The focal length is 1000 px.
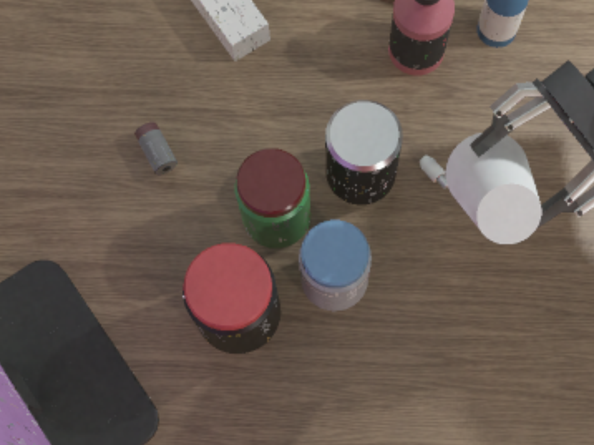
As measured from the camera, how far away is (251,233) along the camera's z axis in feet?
3.332

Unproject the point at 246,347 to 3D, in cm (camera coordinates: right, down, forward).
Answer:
(-4.9, 12.2, 97.8)

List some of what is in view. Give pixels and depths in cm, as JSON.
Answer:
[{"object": "battery", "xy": [156, 148], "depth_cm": 104.9}, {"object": "bottle", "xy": [420, 25], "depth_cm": 99.8}, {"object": "can", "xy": [362, 151], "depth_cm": 95.2}, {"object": "cup", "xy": [495, 190], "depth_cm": 78.1}]

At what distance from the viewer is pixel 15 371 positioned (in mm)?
991

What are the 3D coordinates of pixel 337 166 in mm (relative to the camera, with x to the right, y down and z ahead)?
(39, -53, 967)

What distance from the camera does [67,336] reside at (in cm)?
101.0

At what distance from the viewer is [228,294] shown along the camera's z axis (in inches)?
35.49

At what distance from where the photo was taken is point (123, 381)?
99.4 cm

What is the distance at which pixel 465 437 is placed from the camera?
977 mm

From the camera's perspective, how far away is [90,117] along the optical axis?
109.0 cm

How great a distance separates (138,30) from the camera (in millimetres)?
1119
